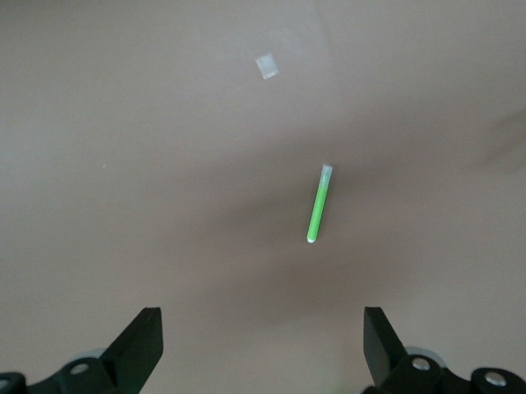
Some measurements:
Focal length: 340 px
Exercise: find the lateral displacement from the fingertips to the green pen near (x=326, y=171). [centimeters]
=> Approximately 8 centimeters right.
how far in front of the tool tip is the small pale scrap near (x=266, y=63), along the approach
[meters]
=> About 0.35 meters along the axis.
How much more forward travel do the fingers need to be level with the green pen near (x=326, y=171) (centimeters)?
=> The green pen near (x=326, y=171) is 38 centimeters ahead.
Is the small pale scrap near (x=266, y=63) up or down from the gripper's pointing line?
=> Move up.
